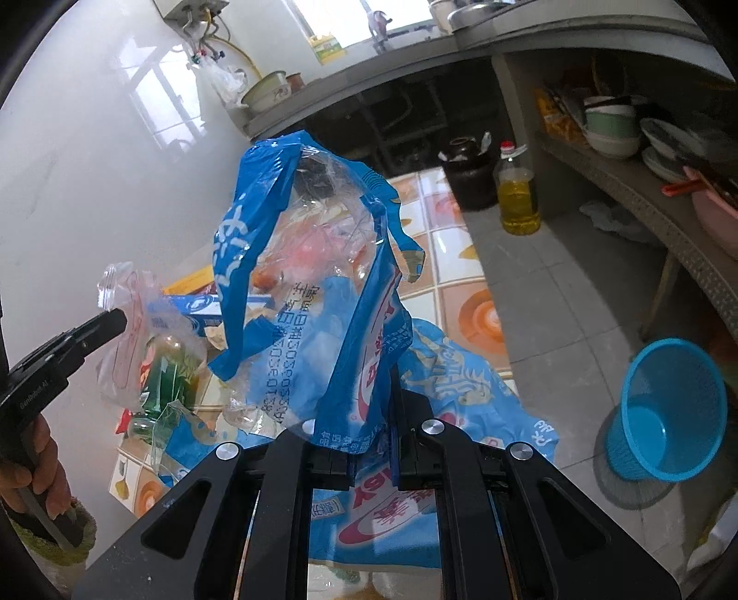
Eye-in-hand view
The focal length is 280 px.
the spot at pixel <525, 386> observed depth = 58.4 centimetres
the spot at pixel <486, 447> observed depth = 7.0 centimetres
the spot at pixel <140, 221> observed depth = 47.3 centimetres
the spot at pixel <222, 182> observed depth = 77.9 centimetres
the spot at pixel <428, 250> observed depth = 28.3 centimetres
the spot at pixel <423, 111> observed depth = 108.2 centimetres
